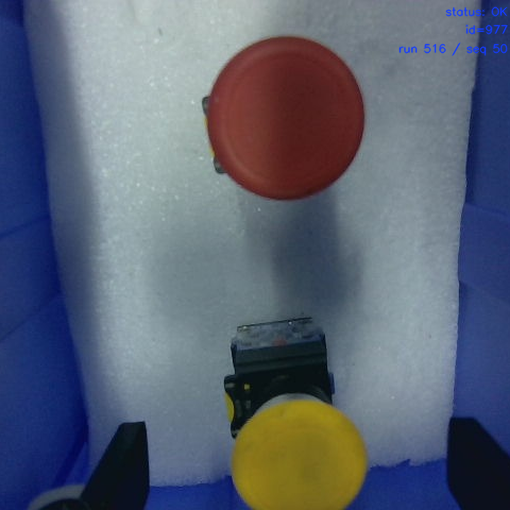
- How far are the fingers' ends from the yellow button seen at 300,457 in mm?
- 24 mm away.
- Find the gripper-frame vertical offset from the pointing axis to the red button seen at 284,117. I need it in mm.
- Offset is 95 mm up.
